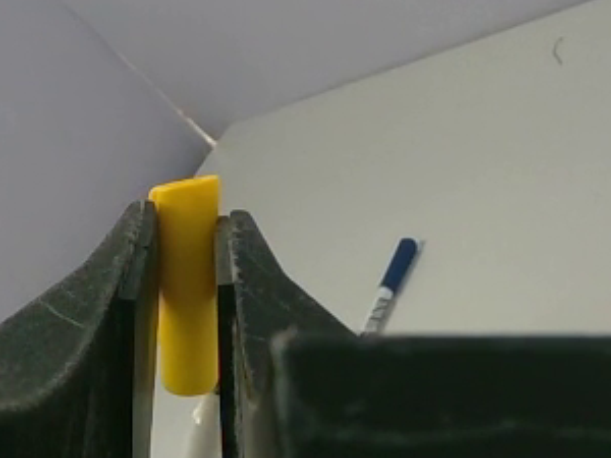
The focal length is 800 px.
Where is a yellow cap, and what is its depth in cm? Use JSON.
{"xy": [184, 204], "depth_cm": 14.6}
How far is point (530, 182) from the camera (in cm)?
51.5
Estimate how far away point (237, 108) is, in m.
0.982
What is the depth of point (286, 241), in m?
0.689
